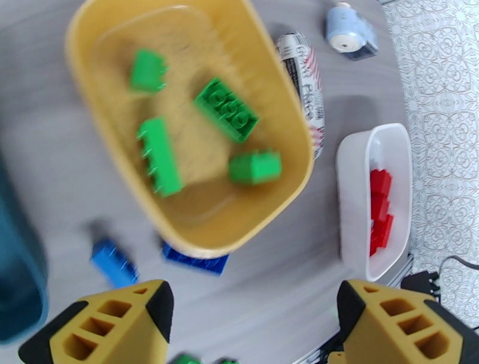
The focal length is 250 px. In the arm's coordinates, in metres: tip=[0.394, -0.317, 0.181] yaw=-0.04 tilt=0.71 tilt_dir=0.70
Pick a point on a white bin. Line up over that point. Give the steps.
White bin: pixel (354, 180)
Going straight down, the gripper lands at: (174, 241)
Gap right in the image ≈ 0.244 m
Gap up in the image ≈ 0.042 m
Image right, in the arm's axes = (cos(yaw), sin(yaw)) = (cos(-0.04), sin(-0.04)) = (0.999, -0.040)
Image up, in the arm's axes = (-sin(yaw), cos(yaw)) = (0.040, 0.999)
Move = gap right × image right + gap up × image up = 0.244 × (0.999, -0.040) + 0.042 × (0.040, 0.999) = (0.245, 0.032) m
Goal = tip + move = (0.394, -0.317) + (0.245, 0.032) = (0.639, -0.285) m
Length of the move = √(0.245² + 0.032²) = 0.247 m
Lined up before moving (within 0.02 m)? 0.247 ≥ 0.02, so no
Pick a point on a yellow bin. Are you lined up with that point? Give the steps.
Yellow bin: pixel (299, 173)
Going straight down, the gripper lands at: (174, 241)
Gap right in the image ≈ 0.128 m
Gap up in the image ≈ 0.049 m
Image right, in the arm's axes = (cos(yaw), sin(yaw)) = (cos(-0.04), sin(-0.04)) = (0.999, -0.040)
Image up, in the arm's axes = (-sin(yaw), cos(yaw)) = (0.040, 0.999)
Move = gap right × image right + gap up × image up = 0.128 × (0.999, -0.040) + 0.049 × (0.040, 0.999) = (0.130, 0.044) m
Goal = tip + move = (0.394, -0.317) + (0.130, 0.044) = (0.524, -0.273) m
Length of the move = √(0.130² + 0.044²) = 0.137 m
Lined up (within 0.02 m)? 0.137 ≥ 0.02, so no
